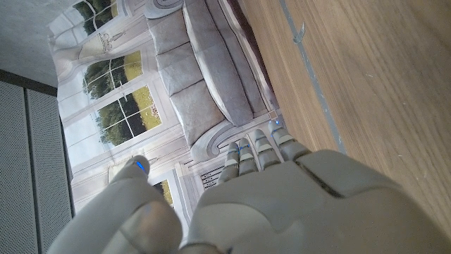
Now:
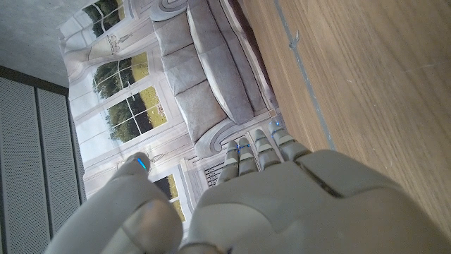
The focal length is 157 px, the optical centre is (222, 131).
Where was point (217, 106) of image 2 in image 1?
[214, 108]
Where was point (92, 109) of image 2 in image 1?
[82, 110]
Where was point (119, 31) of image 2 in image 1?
[112, 29]
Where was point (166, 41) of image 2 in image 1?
[161, 40]
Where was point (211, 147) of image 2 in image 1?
[208, 150]
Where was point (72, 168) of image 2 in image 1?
[62, 172]
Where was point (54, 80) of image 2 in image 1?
[45, 81]
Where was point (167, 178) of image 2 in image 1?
[161, 184]
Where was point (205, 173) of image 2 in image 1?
[202, 178]
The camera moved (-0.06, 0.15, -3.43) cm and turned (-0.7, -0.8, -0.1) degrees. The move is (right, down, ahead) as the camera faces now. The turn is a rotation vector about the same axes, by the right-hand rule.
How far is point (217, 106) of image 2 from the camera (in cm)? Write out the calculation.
Same point in image 1: (214, 108)
Lens distortion: small
Without the rotation = (214, 108) rotated by (0.7, 0.8, 0.1) degrees = (216, 106)
Disparity in x = 216 - 217 = -1 px, too small to triangulate
Estimated depth ~ 63.8 cm
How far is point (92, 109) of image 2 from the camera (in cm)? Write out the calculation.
Same point in image 1: (82, 110)
Lens distortion: small
Without the rotation = (82, 110) rotated by (0.7, 0.8, 0.1) degrees = (86, 108)
Disparity in x = 86 - 92 = -6 px, too small to triangulate
Estimated depth ~ 70.8 cm
